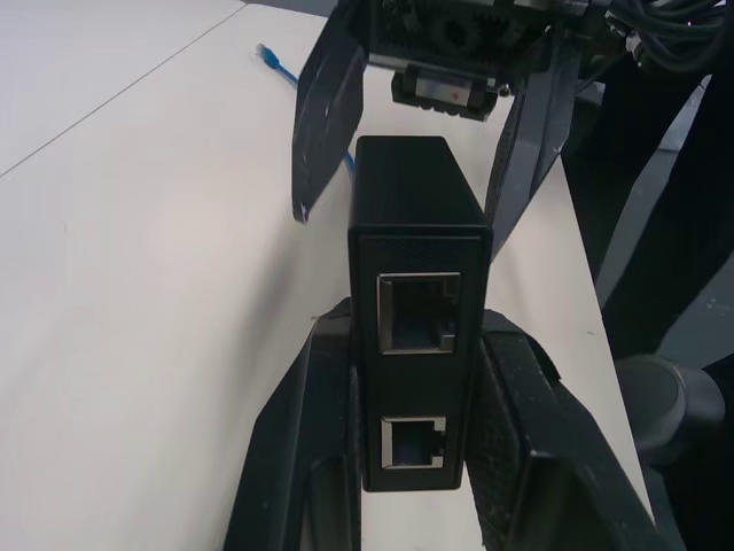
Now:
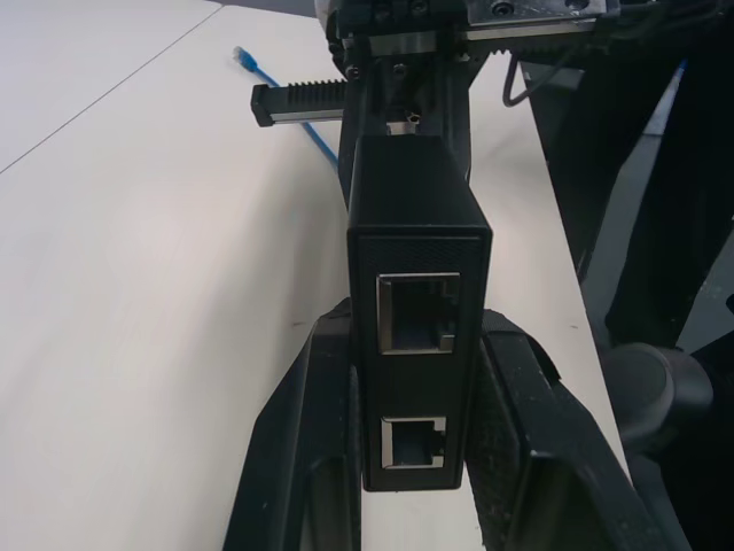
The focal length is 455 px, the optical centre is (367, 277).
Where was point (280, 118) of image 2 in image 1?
moved
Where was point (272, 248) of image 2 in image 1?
[291, 245]
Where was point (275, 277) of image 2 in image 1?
[294, 273]
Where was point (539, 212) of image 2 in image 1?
[557, 219]
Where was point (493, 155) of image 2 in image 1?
hidden
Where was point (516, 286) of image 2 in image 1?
[533, 292]
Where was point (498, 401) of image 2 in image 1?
on the gripper
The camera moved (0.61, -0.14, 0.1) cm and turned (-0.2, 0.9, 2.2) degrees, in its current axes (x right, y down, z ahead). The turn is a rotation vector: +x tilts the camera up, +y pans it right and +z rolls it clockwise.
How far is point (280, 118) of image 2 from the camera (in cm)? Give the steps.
Same point in image 1: it moved, so can't triangulate
Estimated depth: about 20.2 cm
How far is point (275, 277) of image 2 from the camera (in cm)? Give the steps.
Same point in image 1: (294, 273)
Lens distortion: small
With the camera's turn undone = (294, 273) rotated by (0.2, -0.9, -2.2) degrees = (287, 274)
Disparity in x = 287 - 275 = 12 px
Pixels from centre = 287 - 367 = -80 px
Depth = (focal length * move right - pixels from centre * move ahead) / disparity = (455 * 0.61 - (-80) * 0.1) / 12 = (277.55 - (-8)) / 12 = 285.55 / 12 = 23.8 cm
